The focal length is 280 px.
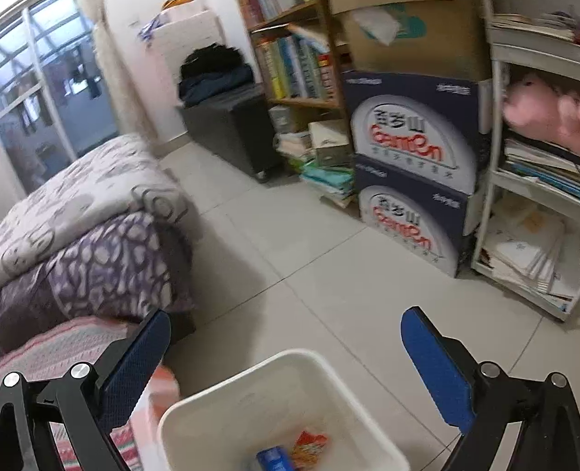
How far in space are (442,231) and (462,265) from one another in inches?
4.64

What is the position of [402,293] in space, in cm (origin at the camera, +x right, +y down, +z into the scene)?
(27.5, 14.3, 64.8)

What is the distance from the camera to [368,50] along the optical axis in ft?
1.75

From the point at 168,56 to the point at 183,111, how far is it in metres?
0.49

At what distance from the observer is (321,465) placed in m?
0.34

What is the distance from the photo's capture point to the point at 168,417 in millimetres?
267

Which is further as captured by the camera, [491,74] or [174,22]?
[174,22]

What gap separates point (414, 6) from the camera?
0.35m

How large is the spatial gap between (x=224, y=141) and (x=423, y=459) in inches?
57.60

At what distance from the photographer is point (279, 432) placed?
15.37 inches

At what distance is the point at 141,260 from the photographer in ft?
1.64

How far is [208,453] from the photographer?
0.986ft

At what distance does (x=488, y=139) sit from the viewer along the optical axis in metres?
0.42

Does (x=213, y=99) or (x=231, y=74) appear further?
(x=231, y=74)

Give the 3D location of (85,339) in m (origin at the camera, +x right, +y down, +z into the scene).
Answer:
(-0.373, 0.192, 0.397)

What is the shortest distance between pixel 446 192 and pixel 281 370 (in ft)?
1.58

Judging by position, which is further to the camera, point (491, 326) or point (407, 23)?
point (491, 326)

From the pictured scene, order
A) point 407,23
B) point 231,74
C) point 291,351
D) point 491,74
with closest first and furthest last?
point 291,351 → point 491,74 → point 407,23 → point 231,74

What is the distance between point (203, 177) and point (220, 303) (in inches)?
38.57

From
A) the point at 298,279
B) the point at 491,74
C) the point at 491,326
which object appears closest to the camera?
the point at 491,74

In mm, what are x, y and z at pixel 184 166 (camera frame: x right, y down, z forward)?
(-712, -462, 1796)

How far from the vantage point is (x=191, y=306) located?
578 mm

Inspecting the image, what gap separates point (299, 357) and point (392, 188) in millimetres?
520
